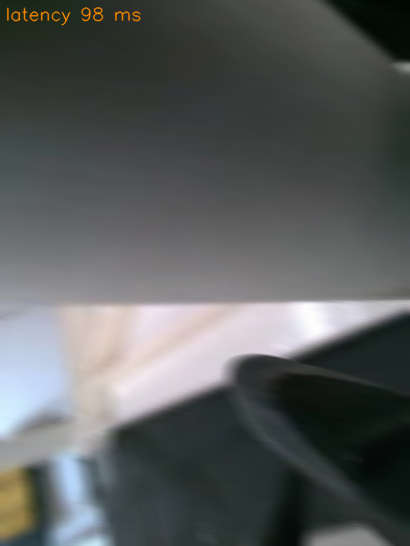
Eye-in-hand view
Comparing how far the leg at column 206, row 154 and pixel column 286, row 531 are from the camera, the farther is pixel column 286, row 531.
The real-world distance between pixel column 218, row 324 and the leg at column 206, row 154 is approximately 7.1 inches.
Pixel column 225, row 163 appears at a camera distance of 1.7 inches.
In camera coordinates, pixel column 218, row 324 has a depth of 8.5 inches.
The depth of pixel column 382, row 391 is 2.6 inches.
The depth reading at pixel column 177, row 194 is 1.6 inches.
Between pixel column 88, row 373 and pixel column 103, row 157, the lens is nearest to pixel column 103, row 157.
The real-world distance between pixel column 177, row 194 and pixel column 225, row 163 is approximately 0.3 inches.
